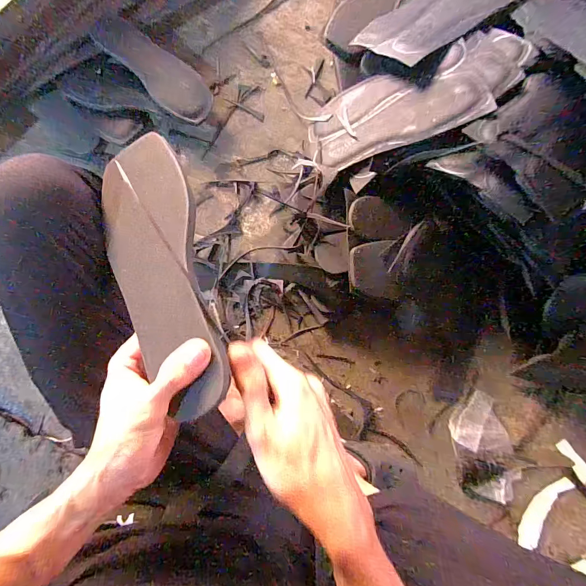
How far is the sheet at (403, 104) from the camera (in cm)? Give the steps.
Edges: (308, 145), (535, 52)
True size ≈ 39.6 cm
Apparent size = √((535 - 308)² + (145 - 52)²) = 245 px
Focal length ≈ 340 px
Depth = focal length × true size / apparent size = 340 × 39.6 / 245 = 55.0 cm
